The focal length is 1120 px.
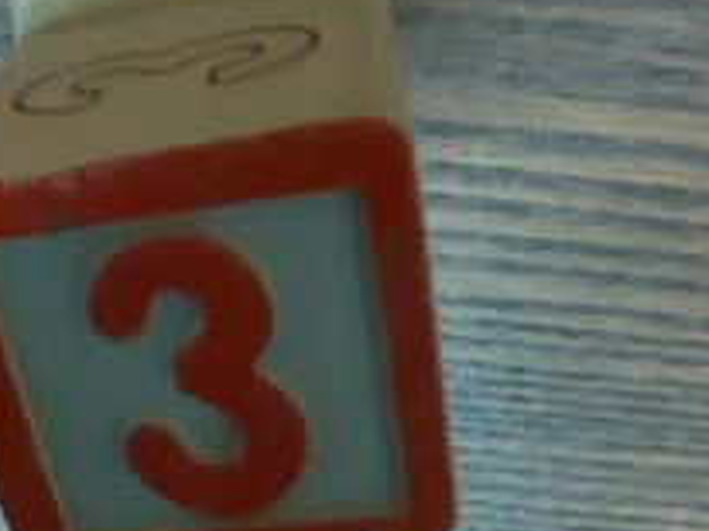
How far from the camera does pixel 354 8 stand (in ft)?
0.24

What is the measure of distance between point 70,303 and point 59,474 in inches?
0.46

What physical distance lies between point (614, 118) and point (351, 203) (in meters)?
0.07

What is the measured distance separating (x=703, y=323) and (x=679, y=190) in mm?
18

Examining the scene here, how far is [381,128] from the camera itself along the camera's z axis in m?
0.06

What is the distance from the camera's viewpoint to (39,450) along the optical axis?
6.4 centimetres

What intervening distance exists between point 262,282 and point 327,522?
0.057 ft

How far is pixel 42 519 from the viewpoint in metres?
0.07

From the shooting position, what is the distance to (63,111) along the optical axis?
0.07 m

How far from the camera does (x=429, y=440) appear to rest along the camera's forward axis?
66 millimetres

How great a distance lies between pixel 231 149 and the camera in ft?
0.19

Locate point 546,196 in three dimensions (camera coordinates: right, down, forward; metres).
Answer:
(0.021, -0.007, 0.129)

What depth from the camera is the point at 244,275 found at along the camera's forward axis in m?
0.06

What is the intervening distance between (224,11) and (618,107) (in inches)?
2.33

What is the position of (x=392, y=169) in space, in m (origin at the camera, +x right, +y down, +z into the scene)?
(0.002, -0.005, 0.058)

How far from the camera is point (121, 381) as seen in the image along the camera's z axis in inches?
2.45

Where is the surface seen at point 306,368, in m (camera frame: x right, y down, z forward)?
(-0.003, 0.006, 0.063)

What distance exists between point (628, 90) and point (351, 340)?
7.1 centimetres
